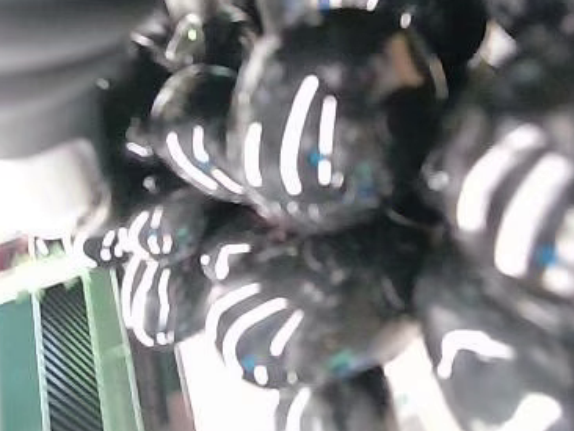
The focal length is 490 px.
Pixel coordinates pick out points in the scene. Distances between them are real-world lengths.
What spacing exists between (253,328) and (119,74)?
5.6 centimetres

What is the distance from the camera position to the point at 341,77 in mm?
60

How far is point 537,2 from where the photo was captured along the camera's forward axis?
58 millimetres

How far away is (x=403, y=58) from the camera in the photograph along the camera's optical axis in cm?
6.2

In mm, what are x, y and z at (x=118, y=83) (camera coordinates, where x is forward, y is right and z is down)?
(96, -33, -26)

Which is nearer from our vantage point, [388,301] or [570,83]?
[570,83]

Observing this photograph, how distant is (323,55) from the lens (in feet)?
0.202

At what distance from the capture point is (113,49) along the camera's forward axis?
0.069 meters

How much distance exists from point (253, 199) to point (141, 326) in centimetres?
4.1

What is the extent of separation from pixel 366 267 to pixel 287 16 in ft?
0.253

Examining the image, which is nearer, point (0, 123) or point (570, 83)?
point (570, 83)

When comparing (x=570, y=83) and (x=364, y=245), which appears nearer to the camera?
(x=570, y=83)

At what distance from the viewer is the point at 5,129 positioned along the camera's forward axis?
7.2cm

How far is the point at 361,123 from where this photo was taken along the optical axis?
0.196 ft

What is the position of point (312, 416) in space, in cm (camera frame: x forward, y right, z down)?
(8.1, 0.4, 3.1)

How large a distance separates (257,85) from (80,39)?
0.023m

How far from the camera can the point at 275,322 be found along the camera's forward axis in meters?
0.072
